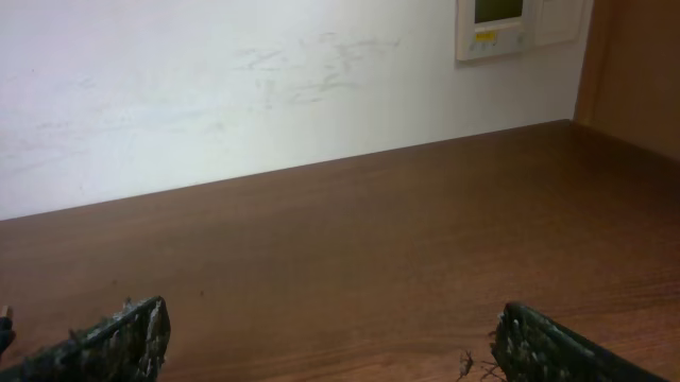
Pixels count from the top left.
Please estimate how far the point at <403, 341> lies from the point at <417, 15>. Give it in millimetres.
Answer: As the crow flies, the point at <403, 341> to the point at <417, 15> is 490mm.
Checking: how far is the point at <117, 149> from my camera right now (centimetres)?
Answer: The point at <117, 149> has a depth from the camera of 58.1cm.
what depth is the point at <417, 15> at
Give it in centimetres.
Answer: From the lens, the point at <417, 15> is about 55.0cm away.
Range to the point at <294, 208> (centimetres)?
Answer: The range from the camera to the point at <294, 208> is 50.5cm.
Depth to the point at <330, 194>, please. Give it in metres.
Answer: The point at <330, 194> lies at roughly 0.526m from the camera.
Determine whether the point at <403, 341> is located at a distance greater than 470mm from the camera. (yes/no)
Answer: No
